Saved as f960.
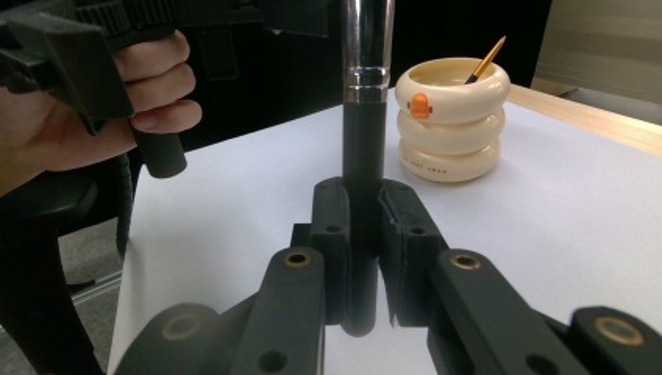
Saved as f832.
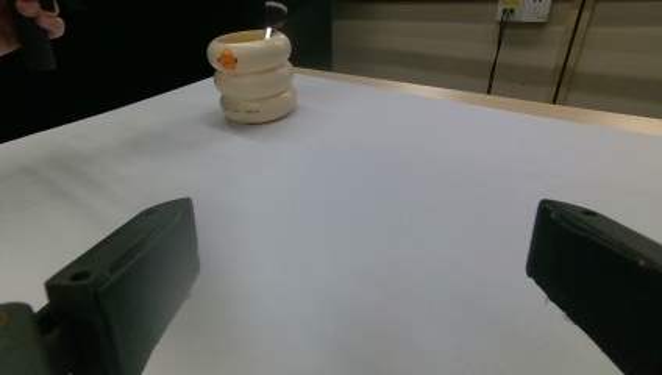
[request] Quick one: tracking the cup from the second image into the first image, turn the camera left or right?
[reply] right
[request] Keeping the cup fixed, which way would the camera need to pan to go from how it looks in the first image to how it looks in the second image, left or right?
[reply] right
